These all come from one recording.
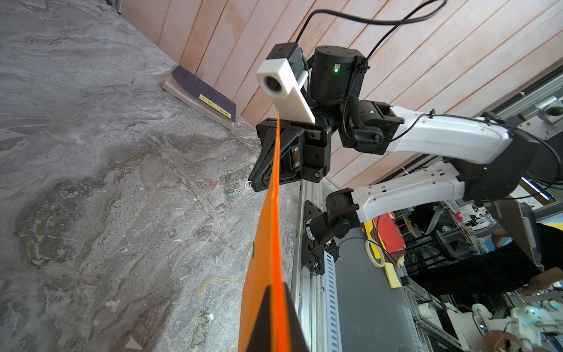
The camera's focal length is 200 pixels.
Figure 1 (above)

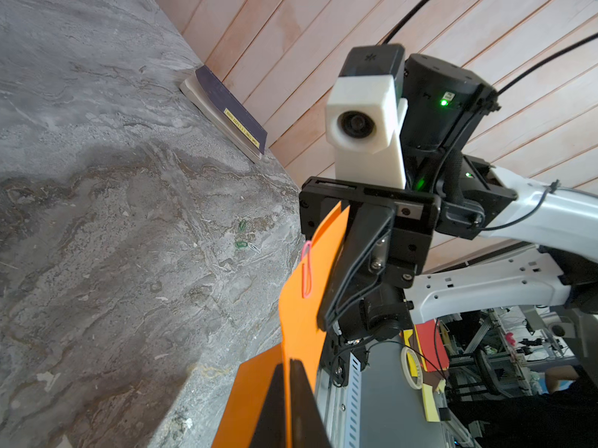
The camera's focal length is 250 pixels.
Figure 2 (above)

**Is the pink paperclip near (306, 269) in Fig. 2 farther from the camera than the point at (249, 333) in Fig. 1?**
Yes

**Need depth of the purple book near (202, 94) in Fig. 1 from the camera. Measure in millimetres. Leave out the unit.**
517

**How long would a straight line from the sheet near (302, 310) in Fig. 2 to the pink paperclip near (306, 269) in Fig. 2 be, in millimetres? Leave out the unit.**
17

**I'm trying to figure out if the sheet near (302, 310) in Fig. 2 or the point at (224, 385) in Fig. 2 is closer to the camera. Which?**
sheet near (302, 310) in Fig. 2

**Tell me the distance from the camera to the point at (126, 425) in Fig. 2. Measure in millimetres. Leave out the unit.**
200

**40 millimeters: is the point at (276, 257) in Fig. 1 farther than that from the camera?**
Yes

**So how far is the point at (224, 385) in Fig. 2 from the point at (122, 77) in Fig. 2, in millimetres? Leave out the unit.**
408

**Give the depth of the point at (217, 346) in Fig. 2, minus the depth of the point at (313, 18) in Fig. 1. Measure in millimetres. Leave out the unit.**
-230

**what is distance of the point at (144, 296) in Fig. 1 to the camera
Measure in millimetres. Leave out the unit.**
250

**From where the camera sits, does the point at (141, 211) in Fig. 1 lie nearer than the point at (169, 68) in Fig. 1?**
Yes

